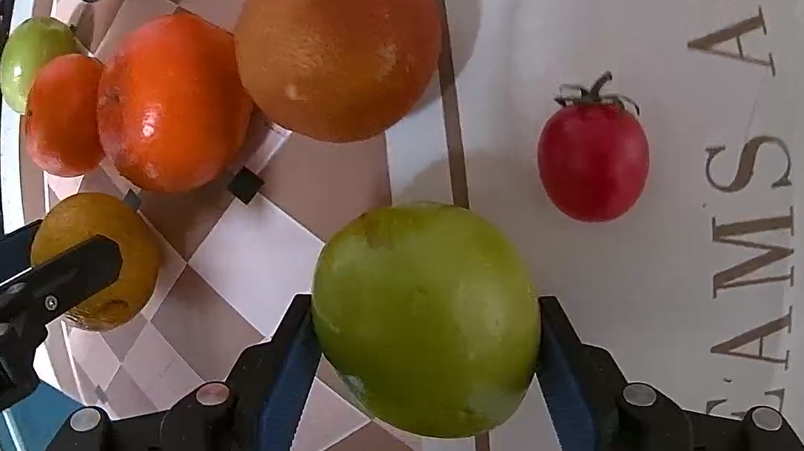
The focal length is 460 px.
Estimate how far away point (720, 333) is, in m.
0.110
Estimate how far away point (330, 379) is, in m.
0.156
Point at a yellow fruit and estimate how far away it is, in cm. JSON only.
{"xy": [79, 217], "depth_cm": 14.5}
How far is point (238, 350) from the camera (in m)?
0.172
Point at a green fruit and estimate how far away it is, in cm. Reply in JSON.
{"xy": [425, 304], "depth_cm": 8.6}
